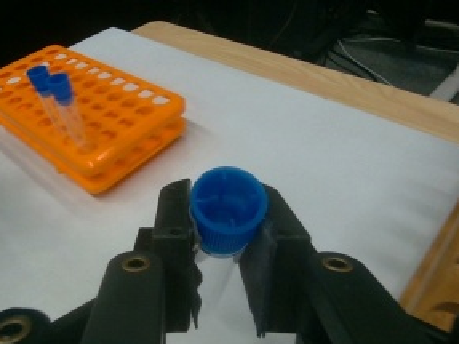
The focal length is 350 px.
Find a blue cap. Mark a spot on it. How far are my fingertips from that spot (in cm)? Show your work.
Where the fingertips would meet: pixel (209, 218), depth ≈ 11.2 cm
Blue cap: pixel (227, 204), depth ≈ 8.8 cm
Forward = object depth - fingertip depth = 8.8 - 11.2 = -2.4 cm
Right of the fingertips ≈ 0.3 cm
Down from the fingertips ≈ -0.5 cm
Straight-line distance = sqrt(forward^2 + right^2 + down^2) = sqrt((-2.4)^2 + 0.3^2 + (-0.5)^2) = 2.5 cm
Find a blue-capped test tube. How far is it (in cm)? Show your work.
Position in the image: (71, 119)
Edges: (55, 73), (79, 146)
Size in pixels = sqrt((79 - 55)^2 + (146 - 73)^2) = 77 px
True size ≈ 6.1 cm
Depth = focal length * true size / size in pixels = 350 * 6.1 / 77 = 27.7 cm
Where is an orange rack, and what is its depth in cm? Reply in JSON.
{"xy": [131, 111], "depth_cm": 32.5}
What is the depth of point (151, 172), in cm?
33.7
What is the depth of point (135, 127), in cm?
30.6
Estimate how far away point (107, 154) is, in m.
0.29
